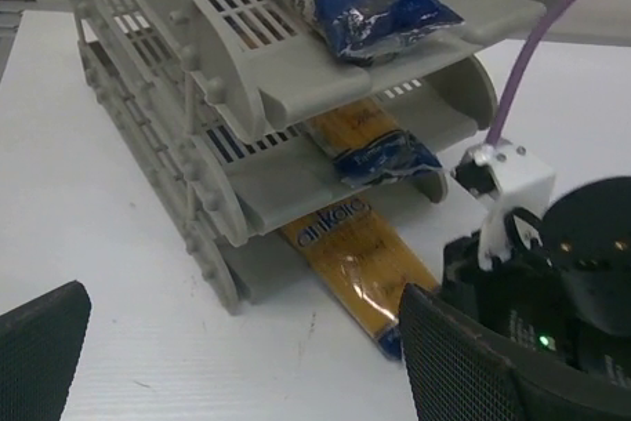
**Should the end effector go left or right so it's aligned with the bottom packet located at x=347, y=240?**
Right.

